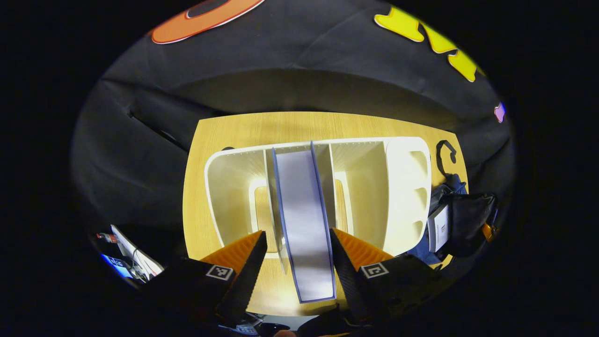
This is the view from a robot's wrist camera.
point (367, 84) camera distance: 26.3 cm
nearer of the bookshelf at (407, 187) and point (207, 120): the bookshelf at (407, 187)
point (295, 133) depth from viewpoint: 34.9 cm
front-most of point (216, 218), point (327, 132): point (216, 218)
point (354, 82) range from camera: 26.3 cm
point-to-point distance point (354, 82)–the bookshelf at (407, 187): 27.1 cm
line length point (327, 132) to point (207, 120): 34.6 cm
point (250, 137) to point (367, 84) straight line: 32.0 cm
